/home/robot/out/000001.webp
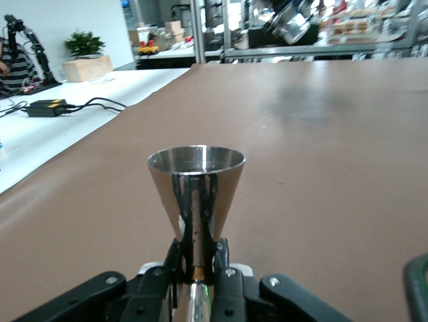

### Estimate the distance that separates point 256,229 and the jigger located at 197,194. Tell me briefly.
About 225 mm apart.

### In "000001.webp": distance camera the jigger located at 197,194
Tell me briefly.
105 mm from the camera.

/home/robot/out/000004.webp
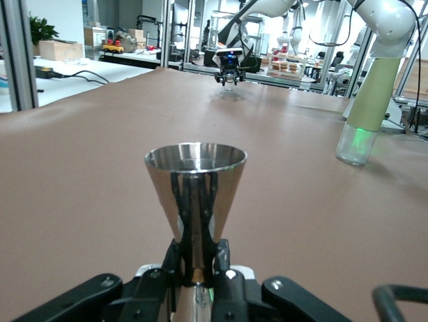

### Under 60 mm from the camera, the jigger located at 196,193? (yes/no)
no

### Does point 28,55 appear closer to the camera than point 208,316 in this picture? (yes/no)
no

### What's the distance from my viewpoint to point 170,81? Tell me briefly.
Somewhere near 1322 mm.

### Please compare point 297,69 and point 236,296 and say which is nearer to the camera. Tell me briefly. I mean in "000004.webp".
Closer: point 236,296

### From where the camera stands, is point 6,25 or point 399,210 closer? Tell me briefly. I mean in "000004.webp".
Point 399,210 is closest.

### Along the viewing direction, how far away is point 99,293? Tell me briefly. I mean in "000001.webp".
The depth is 102 mm.

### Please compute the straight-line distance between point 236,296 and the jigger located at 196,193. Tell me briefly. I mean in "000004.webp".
Best guess: 41 mm.

